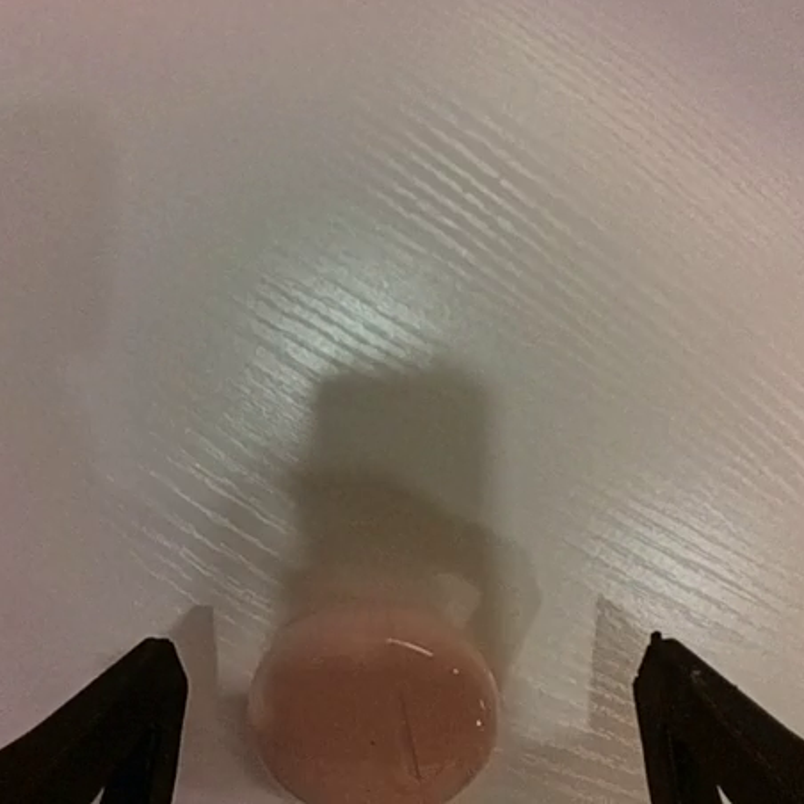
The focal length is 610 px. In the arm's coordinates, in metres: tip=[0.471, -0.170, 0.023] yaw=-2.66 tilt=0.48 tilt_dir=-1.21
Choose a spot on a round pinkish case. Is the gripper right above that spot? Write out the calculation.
Round pinkish case: at (374, 721)
Where the gripper would land: (408, 671)
Gap right in the image ≈ -0.006 m
Gap up in the image ≈ -0.009 m
Image right, in the arm's axes = (cos(yaw), sin(yaw)) = (cos(-2.66), sin(-2.66)) = (-0.886, -0.463)
Image up, in the arm's axes = (-sin(yaw), cos(yaw)) = (0.463, -0.886)
Move = gap right * image right + gap up * image up = -0.006 * (-0.886, -0.463) + (-0.009) * (0.463, -0.886) = (0.001, 0.011) m
New position = tip + move = (0.471, -0.170) + (0.001, 0.011) = (0.472, -0.159) m
Distance to move = sqrt(0.001^2 + 0.011^2) = 0.011 m
Lined up (within 0.02 m)? 0.011 < 0.02, so yes
